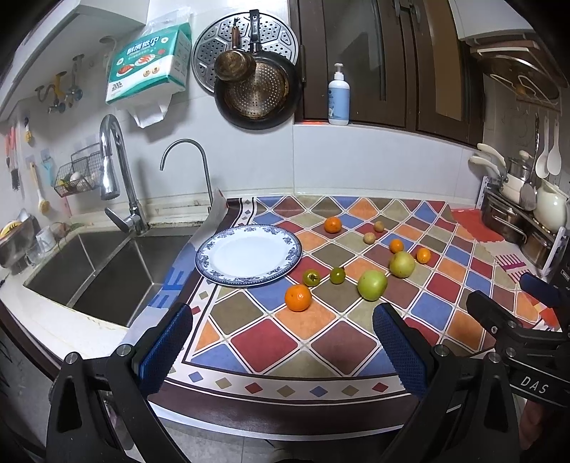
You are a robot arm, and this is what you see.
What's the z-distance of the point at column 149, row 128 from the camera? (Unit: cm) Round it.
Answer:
52
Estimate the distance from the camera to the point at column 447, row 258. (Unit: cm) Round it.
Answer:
41
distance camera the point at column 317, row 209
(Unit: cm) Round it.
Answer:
62
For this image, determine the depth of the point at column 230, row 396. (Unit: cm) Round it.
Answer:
20
